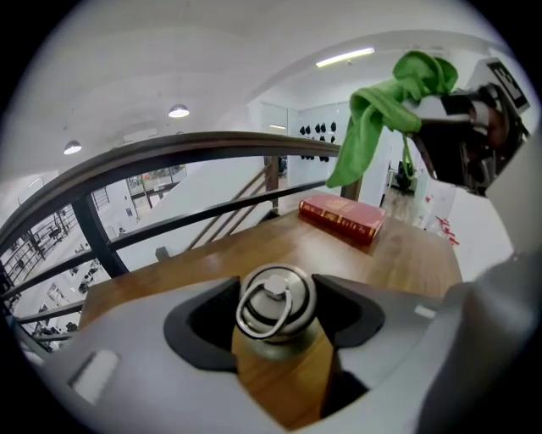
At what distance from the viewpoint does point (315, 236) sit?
342 millimetres

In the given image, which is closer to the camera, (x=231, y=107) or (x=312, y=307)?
(x=312, y=307)

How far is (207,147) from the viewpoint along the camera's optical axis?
293mm

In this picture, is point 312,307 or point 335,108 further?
point 335,108

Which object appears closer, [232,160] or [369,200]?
[232,160]

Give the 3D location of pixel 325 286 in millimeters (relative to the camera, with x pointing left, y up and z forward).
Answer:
(-42, -57, 90)

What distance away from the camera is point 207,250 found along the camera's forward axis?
29.4 centimetres

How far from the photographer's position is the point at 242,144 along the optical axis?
0.348 metres

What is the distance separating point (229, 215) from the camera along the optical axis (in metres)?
1.908

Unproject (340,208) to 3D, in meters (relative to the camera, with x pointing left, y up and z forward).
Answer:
(-0.221, 0.021, 0.386)

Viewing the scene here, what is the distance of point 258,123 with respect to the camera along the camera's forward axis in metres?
2.537

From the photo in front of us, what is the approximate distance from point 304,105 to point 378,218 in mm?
4113

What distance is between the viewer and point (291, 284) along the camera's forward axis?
0.097m

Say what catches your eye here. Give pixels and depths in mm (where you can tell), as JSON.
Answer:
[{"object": "book", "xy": [343, 216], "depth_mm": 338}, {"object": "cap", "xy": [276, 306], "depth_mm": 86}, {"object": "cloth", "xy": [381, 111]}]

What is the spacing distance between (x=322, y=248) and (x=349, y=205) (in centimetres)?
22.1

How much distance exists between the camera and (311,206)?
0.428 meters

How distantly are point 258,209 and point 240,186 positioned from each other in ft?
1.730

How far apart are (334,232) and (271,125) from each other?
361.5 cm
